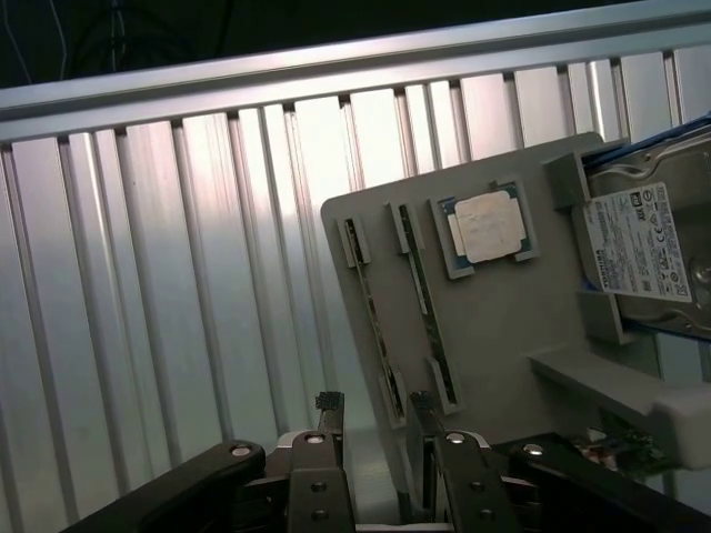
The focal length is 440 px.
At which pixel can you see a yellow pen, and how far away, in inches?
can't see any yellow pen
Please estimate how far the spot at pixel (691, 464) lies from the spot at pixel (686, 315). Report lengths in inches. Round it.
roughly 3 in
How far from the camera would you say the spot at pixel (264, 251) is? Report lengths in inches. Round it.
roughly 12 in
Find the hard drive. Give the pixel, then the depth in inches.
(650, 245), 9 in
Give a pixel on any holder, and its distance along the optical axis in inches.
(500, 334), 12 in
